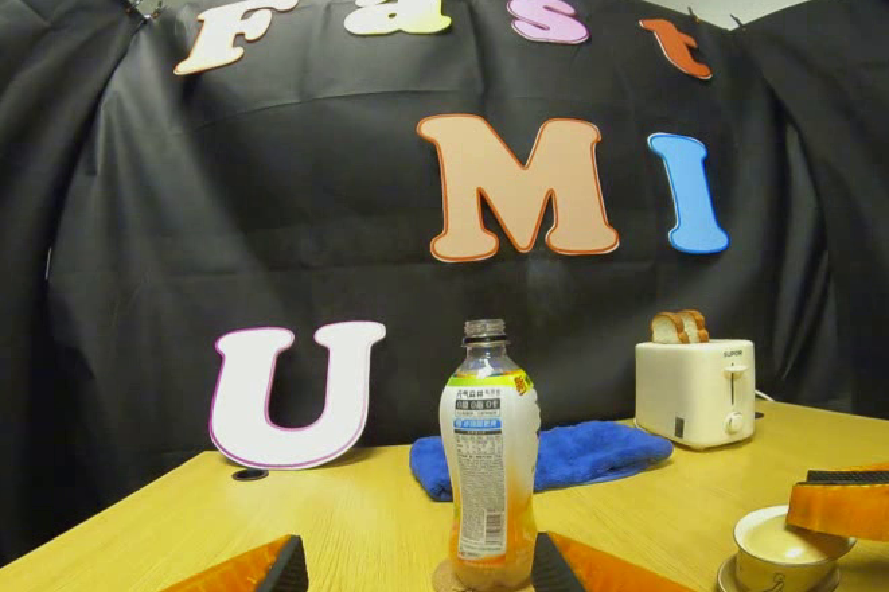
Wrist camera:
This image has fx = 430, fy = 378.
Say the depth of the white toaster seen at (691, 376). In m, please. Use a full sentence.
The z-distance from the camera to the white toaster seen at (691, 376) is 0.450 m.
In the real world, how wide is the bottle seen at (488, 409) (m)? Use a full sentence.
The width across the bottle seen at (488, 409) works out to 0.049 m.
Compute the norm of the vector from the white toaster seen at (691, 376) to the bottle seen at (488, 409). In m, please. Use a full sentence.
A string stretched from the white toaster seen at (691, 376) to the bottle seen at (488, 409) would measure 0.381 m.
